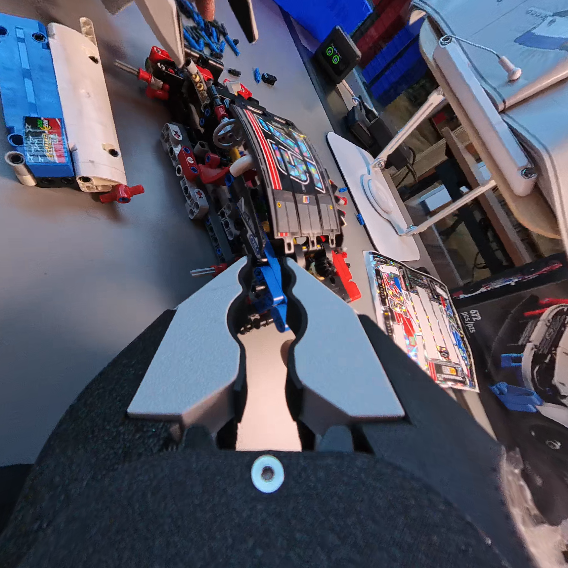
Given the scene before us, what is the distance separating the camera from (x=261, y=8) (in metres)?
0.452

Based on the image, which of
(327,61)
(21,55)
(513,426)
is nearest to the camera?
(21,55)

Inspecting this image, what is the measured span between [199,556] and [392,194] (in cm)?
58.5

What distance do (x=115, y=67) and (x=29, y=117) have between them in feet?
0.343

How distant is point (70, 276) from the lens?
0.415 ft

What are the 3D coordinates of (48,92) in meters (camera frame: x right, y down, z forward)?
(-0.124, -0.101, 0.135)

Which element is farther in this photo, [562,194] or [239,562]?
[562,194]

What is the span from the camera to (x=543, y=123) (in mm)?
280

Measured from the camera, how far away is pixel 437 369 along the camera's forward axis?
31.8 cm

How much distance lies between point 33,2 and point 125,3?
0.065m

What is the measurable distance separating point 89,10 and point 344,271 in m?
0.277

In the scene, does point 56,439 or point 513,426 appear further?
point 513,426

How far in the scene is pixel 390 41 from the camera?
13.613ft

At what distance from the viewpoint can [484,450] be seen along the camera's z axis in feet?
1.050

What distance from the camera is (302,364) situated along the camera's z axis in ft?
0.250

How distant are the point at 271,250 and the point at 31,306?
11.5 cm

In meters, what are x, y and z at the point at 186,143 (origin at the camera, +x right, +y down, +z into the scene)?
(-0.072, -0.102, 0.193)

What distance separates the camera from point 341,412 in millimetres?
65

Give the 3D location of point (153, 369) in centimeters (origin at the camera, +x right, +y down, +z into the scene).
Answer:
(-3.6, 2.3, 7.1)

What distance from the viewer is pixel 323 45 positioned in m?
0.529

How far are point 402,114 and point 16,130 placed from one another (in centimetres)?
554.4

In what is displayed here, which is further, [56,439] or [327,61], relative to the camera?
[327,61]

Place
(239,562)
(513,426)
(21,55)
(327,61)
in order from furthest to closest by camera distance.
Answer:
1. (327,61)
2. (513,426)
3. (21,55)
4. (239,562)
